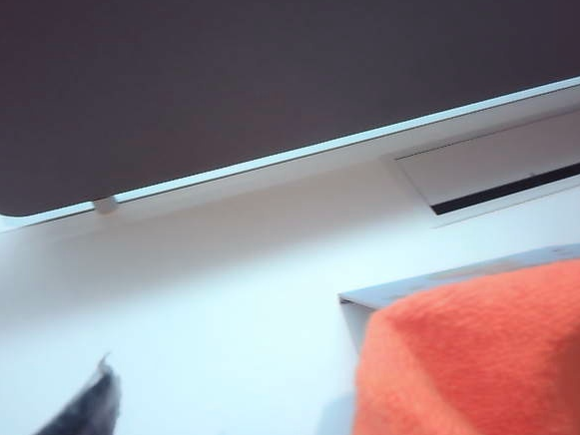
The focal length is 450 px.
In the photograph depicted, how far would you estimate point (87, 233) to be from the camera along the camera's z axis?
1.535 feet

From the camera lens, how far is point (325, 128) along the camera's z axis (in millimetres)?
490

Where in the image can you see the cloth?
(485, 361)

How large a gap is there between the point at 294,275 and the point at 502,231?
199 millimetres

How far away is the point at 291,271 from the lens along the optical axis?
414 millimetres

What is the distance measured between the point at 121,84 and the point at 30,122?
0.273 feet

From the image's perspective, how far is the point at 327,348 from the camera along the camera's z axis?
359mm

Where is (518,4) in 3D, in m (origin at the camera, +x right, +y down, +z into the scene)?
(0.229, -0.214, 0.452)

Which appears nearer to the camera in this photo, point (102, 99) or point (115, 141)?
point (102, 99)

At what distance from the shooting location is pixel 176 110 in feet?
1.383

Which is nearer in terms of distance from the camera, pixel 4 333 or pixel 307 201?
pixel 4 333

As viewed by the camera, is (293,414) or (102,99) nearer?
(293,414)

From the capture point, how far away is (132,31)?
1.187ft

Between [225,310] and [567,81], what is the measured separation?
50.4 cm

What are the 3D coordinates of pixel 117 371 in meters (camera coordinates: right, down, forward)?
(-0.136, 0.121, 0.361)

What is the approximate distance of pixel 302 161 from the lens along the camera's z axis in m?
0.520

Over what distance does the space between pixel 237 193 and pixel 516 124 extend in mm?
337

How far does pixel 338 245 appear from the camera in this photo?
0.430 meters
